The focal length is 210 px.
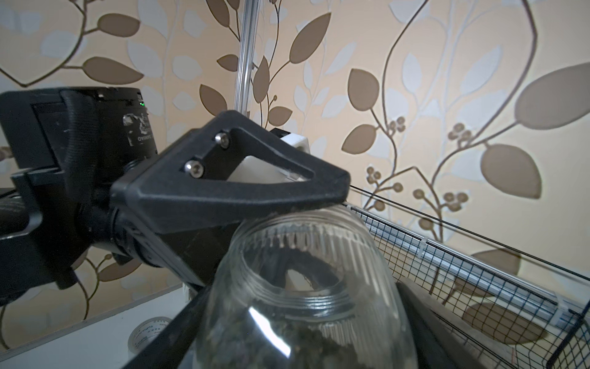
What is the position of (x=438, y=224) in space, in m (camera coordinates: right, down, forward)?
(0.252, 0.074, 0.376)

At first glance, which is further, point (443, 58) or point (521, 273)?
point (443, 58)

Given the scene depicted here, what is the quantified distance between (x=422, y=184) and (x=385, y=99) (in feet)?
0.586

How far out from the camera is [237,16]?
69.7 centimetres

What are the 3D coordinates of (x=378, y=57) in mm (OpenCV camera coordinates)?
(168, -247, 443)

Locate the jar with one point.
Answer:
(303, 280)

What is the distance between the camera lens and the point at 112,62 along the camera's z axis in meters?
0.515

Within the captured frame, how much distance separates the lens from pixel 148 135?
140mm

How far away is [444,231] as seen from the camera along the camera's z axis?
0.371m

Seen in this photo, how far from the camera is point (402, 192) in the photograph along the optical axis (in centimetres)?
41.8

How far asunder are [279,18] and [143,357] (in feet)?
2.577

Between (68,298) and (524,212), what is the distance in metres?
1.042

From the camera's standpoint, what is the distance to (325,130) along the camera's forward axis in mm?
540

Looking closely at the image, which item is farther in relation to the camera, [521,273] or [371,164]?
[371,164]

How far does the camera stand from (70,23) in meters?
0.454

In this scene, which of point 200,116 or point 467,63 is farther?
point 200,116

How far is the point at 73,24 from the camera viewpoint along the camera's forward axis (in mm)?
457

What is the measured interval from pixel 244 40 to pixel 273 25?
0.123 metres
